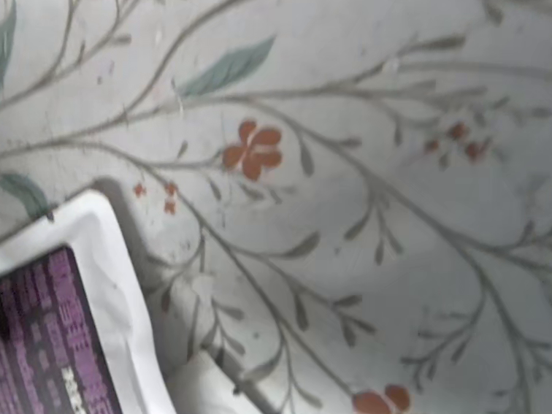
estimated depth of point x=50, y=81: 144 mm
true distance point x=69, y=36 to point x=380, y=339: 121 mm
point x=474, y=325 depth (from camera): 139 mm
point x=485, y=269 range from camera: 139 mm
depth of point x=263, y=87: 142 mm
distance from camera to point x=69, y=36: 144 mm
